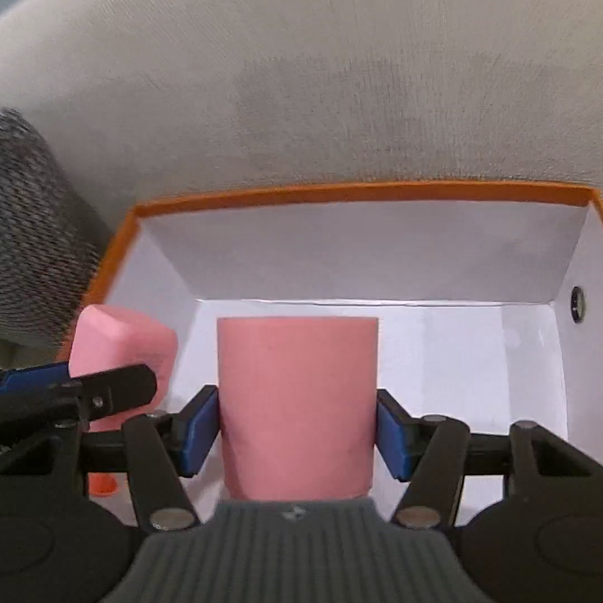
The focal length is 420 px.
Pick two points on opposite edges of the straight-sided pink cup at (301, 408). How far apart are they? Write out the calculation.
True size: about 4.6 cm
Opposite edges: (220, 408), (375, 408)
Size in the image = 375 - 220 = 155 px
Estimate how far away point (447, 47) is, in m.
0.178
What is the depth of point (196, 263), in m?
0.293
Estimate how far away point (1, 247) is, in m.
0.219
